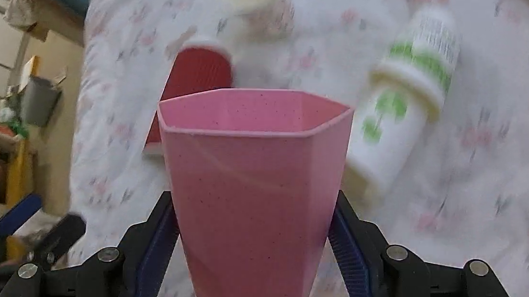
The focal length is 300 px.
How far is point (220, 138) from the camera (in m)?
0.08
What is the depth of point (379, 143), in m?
0.19
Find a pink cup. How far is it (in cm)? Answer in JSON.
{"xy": [254, 162], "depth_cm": 7.9}
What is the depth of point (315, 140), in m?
0.08
